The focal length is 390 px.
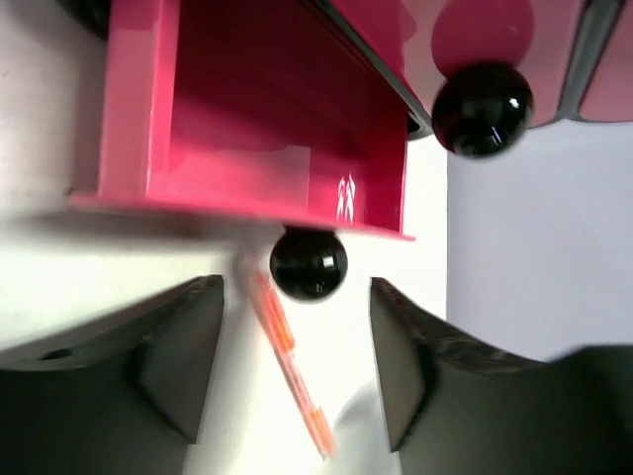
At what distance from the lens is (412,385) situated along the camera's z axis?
0.278 feet

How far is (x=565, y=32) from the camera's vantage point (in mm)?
101

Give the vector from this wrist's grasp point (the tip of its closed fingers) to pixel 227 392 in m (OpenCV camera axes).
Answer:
(-0.029, 0.046, 0.013)

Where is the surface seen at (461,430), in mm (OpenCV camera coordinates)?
(24, 30, 61)

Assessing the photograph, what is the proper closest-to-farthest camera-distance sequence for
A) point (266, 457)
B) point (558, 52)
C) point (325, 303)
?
point (558, 52) → point (266, 457) → point (325, 303)

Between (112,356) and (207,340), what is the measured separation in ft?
0.182

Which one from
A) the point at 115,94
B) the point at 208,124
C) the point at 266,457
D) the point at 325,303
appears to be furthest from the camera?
the point at 325,303

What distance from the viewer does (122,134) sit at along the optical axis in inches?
3.17

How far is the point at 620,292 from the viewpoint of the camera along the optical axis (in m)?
0.525

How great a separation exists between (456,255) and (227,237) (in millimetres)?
543

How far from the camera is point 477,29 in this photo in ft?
0.324

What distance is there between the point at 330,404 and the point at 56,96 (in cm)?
22.1

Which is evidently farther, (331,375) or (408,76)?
(331,375)

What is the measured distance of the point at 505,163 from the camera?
58.6 centimetres

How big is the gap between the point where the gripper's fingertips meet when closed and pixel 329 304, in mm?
100

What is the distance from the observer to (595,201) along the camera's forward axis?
532 mm

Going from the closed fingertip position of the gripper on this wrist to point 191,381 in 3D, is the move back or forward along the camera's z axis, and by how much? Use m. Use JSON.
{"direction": "back", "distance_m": 0.039}

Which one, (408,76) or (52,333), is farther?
(408,76)

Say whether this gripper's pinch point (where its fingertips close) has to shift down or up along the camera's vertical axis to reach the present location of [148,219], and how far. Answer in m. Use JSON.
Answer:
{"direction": "up", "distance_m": 0.024}

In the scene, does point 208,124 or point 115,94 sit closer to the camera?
point 115,94

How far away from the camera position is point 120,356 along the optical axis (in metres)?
0.072

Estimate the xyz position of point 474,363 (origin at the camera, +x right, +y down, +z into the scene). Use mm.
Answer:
(28, 21, 66)

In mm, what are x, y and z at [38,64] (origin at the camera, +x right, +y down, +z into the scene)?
(-68, -44, 96)

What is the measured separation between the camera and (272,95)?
16.1 cm

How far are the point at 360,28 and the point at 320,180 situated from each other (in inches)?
4.12

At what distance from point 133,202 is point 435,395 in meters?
0.069

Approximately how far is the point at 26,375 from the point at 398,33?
0.107 metres
